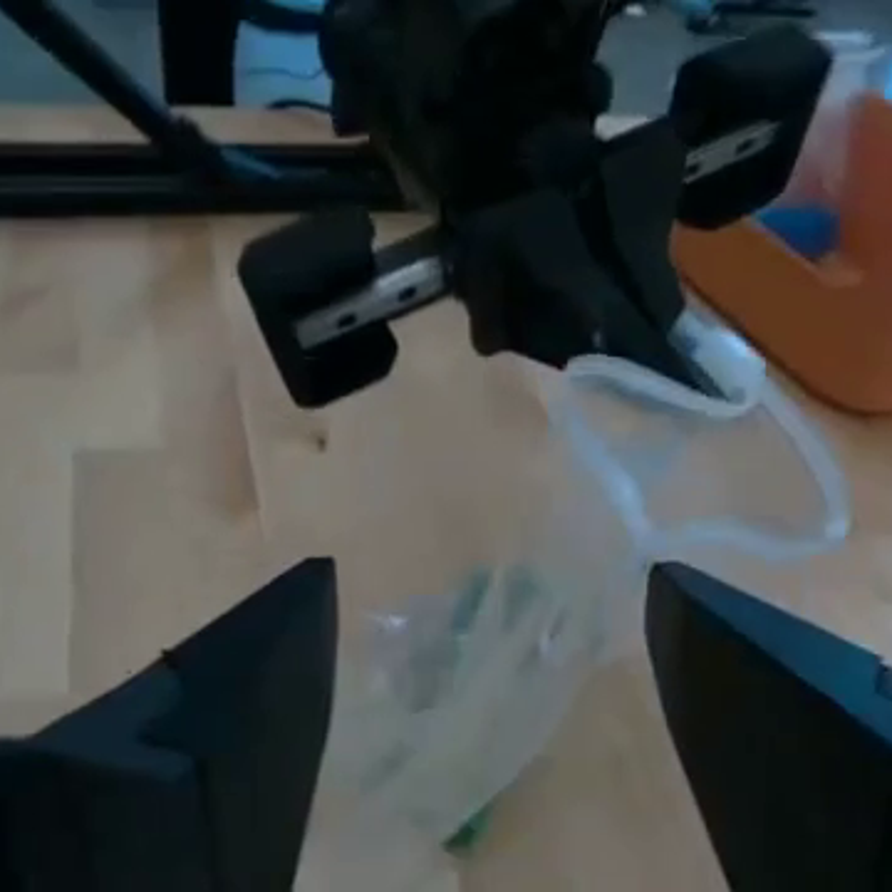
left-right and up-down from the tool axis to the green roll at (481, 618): 1.9 cm right and 14.5 cm down.
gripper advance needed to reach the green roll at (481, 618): 22.1 cm.
